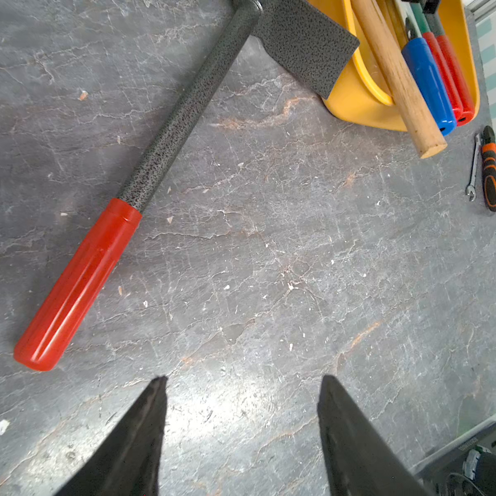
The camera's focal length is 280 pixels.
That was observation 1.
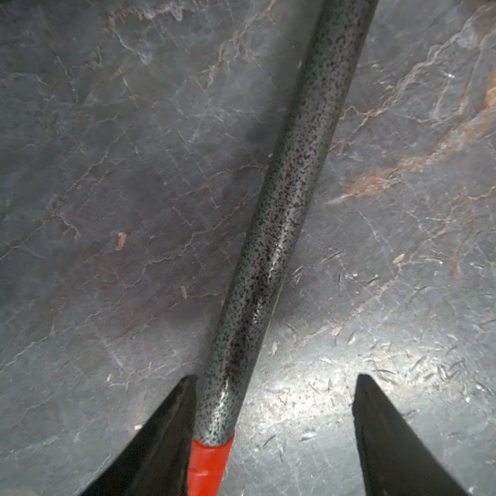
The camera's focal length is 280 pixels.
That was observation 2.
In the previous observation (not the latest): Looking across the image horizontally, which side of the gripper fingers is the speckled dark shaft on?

Left.

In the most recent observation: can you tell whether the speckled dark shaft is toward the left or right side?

Right.

